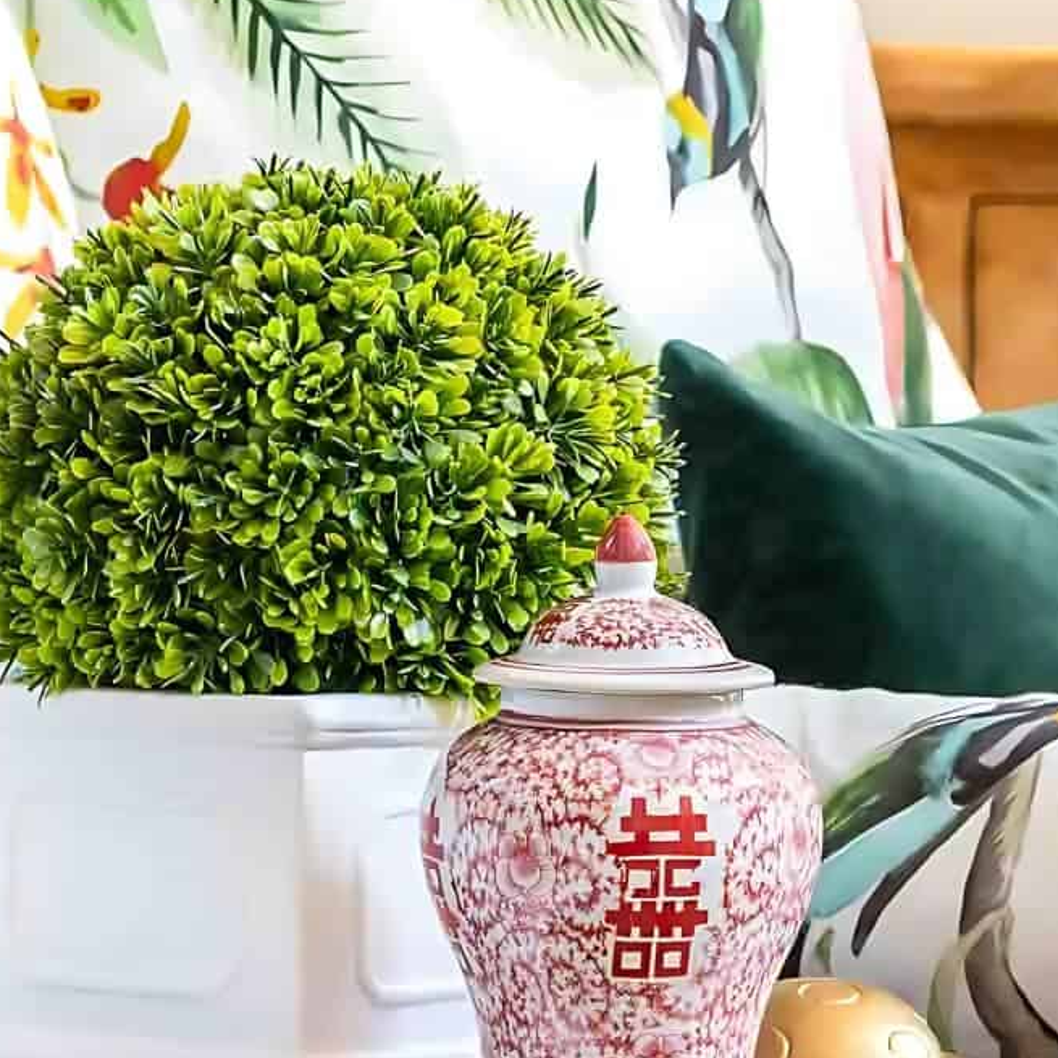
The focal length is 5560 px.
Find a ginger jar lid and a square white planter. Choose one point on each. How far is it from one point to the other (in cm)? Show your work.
Ginger jar lid: pixel (624, 638), depth ~ 182.6 cm
Square white planter: pixel (205, 903), depth ~ 189.2 cm
Difference in the image plane ~ 17.1 cm
Depth difference = 189.2 - 182.6 = 6.6 cm
Straight-line distance = sqrt(difference in the image plane**2 + depth difference**2) = sqrt(17.1**2 + 6.6**2) = 18.3 cm
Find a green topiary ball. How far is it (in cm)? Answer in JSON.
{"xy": [301, 445], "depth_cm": 185.9}
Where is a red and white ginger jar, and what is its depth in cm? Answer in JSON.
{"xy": [619, 881], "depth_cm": 179.8}
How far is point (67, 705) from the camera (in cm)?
190.7
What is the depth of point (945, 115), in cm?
333.0
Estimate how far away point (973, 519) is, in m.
2.239
